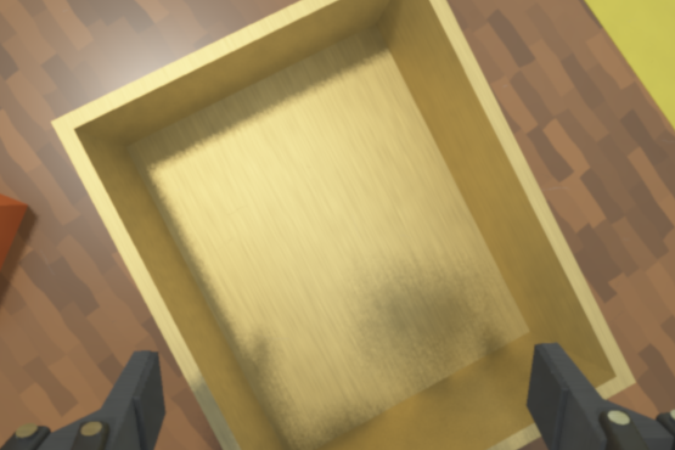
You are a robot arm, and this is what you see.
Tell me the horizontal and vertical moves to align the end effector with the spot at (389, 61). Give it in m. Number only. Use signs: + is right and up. (+0.034, +0.067)
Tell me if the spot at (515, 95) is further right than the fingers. yes
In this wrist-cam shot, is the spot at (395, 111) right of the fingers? yes
